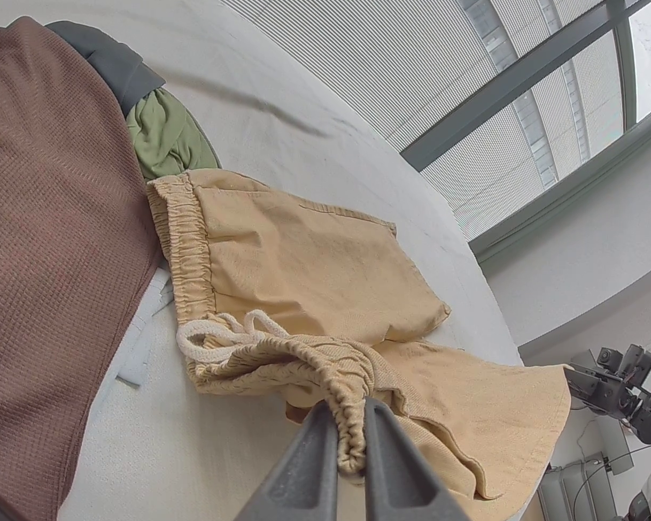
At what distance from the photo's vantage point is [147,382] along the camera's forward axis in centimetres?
15.2

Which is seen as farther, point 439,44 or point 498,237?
point 498,237

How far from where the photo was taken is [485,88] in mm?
1136

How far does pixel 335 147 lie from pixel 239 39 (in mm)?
386

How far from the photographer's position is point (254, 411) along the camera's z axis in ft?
0.627

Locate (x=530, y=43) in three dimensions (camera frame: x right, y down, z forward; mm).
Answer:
(1012, -1101, 928)

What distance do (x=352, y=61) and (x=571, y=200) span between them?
5.842 ft

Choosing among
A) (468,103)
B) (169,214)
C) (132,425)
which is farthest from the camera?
(468,103)

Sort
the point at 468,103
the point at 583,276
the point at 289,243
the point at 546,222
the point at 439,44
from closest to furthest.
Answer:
the point at 289,243, the point at 439,44, the point at 468,103, the point at 583,276, the point at 546,222

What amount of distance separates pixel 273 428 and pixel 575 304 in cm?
210.9

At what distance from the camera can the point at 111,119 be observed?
17.8 centimetres

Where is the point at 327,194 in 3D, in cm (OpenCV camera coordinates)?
(0.3, -11.1, 45.9)

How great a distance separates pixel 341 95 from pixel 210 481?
4.404 ft

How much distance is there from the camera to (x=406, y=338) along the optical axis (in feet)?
1.156

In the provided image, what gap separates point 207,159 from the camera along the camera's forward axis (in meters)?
0.253

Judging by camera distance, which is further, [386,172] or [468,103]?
[468,103]

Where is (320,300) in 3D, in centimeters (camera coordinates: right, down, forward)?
(-0.5, 4.1, 27.8)

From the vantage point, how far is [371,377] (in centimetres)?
9.1

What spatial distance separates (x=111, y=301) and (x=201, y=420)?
9.5 cm

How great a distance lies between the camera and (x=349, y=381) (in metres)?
0.081

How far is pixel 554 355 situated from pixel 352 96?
249.5cm

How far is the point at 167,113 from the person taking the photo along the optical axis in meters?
0.226

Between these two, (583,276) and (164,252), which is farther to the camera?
(583,276)
